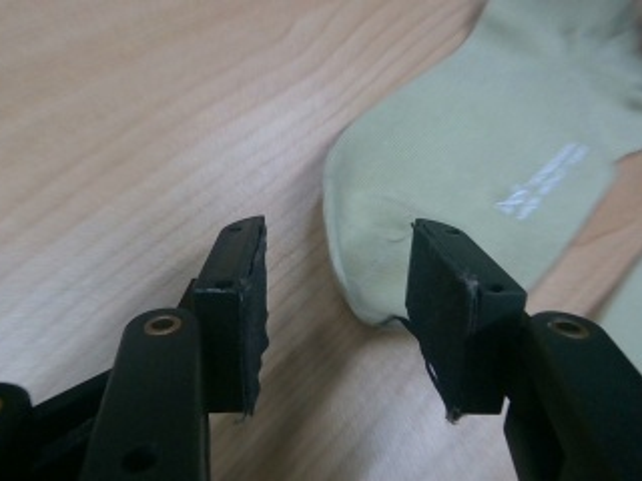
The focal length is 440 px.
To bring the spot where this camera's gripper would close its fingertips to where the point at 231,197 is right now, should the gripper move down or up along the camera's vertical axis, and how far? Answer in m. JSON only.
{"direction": "up", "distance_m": 0.021}

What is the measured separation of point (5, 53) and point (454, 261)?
155 millimetres

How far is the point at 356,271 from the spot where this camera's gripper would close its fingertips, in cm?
1.9

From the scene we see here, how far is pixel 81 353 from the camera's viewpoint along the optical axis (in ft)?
0.348

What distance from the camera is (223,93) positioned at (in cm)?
14.9

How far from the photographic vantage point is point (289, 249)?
13.0cm

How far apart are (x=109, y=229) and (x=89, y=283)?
0.054 ft

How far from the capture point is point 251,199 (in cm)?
13.4

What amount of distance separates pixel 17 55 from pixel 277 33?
9.1 cm

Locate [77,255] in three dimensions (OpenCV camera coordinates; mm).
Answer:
(-67, 4, 116)

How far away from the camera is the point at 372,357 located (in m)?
0.122

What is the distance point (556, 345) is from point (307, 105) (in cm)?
11.7

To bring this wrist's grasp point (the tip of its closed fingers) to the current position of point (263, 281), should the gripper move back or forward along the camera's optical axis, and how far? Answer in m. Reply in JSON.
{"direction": "back", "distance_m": 0.019}

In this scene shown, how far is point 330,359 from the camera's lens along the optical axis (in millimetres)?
119

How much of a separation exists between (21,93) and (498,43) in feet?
0.609

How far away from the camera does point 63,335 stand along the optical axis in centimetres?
10.7

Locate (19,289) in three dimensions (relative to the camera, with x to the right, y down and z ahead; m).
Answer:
(-0.079, 0.013, 0.109)

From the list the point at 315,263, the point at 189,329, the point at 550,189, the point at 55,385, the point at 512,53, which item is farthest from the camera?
the point at 512,53

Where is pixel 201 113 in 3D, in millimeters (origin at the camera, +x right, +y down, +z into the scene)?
(-40, -43, 144)

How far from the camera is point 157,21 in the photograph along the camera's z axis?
0.515 feet

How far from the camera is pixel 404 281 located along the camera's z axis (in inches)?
5.27

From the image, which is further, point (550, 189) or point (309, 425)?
point (550, 189)

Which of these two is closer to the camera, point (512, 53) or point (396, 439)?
point (396, 439)

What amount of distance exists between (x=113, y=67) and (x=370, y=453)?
144mm

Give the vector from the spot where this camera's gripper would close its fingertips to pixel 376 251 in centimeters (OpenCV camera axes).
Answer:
(1.3, -0.4, 2.2)

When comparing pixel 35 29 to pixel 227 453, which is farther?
pixel 35 29

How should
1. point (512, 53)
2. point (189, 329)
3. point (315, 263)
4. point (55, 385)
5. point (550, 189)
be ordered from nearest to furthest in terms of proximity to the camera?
point (189, 329)
point (55, 385)
point (315, 263)
point (550, 189)
point (512, 53)
